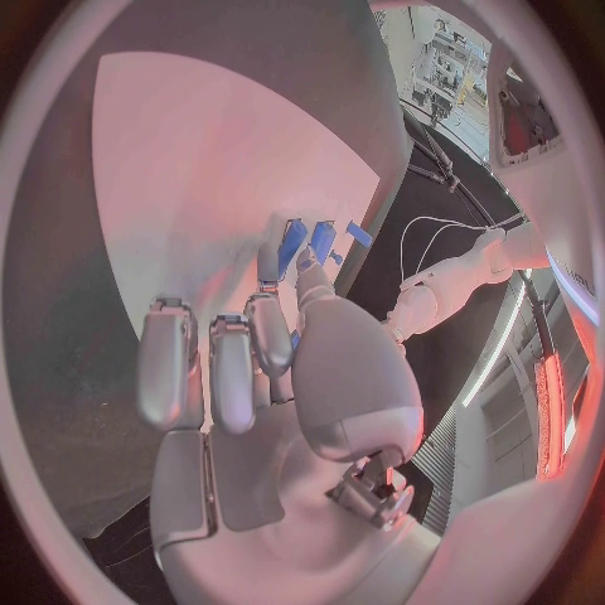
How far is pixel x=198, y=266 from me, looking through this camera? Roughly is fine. About 4 inches from the camera.
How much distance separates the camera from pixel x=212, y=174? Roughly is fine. Maybe 3 inches.
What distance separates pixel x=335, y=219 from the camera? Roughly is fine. 9 inches, roughly.
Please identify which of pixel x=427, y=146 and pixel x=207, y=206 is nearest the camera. Pixel x=207, y=206.
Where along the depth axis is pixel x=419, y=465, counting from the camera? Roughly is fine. Roughly 31 inches.
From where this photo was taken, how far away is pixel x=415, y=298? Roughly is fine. I'd estimate 13 inches.
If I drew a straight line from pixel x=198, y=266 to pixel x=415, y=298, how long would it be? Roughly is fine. Close to 16 inches.
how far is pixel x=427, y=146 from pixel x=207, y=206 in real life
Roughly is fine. Somewhere around 32 inches.
